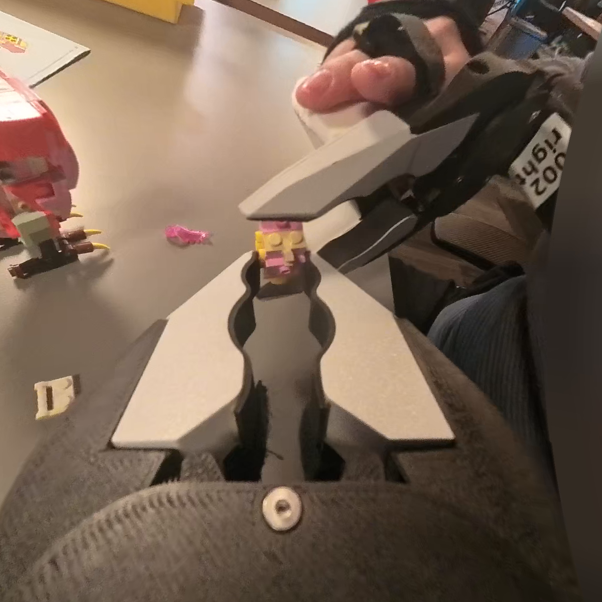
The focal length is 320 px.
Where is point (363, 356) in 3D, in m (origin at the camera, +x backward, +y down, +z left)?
(-0.085, 0.014, -0.016)

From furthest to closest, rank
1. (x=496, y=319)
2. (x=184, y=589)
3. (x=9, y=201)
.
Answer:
1. (x=496, y=319)
2. (x=9, y=201)
3. (x=184, y=589)

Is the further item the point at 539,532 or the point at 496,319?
the point at 496,319

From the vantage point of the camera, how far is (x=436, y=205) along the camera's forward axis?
0.182 m

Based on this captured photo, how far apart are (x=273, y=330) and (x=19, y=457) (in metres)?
0.132

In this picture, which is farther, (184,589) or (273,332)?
(273,332)

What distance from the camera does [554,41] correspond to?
3.114 metres

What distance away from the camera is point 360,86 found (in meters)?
0.131

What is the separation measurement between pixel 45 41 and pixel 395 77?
1.103ft

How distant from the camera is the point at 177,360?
0.263 feet

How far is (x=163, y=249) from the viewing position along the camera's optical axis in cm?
20.6

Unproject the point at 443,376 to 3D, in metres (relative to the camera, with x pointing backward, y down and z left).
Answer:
(-0.080, 0.018, -0.034)

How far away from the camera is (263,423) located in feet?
0.569

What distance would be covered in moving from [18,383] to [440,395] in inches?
6.95

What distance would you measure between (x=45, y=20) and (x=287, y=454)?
0.441 meters

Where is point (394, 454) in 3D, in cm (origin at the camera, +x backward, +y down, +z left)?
(-6.5, 3.0, -1.8)

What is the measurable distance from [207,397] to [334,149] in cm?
9.0

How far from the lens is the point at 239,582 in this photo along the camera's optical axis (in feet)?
0.144

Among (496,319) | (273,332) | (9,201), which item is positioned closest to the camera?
(9,201)

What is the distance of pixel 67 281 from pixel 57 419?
7.5cm

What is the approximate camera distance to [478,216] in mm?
1712

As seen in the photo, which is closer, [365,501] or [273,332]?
[365,501]

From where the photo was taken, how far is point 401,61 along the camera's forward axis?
13.2 centimetres
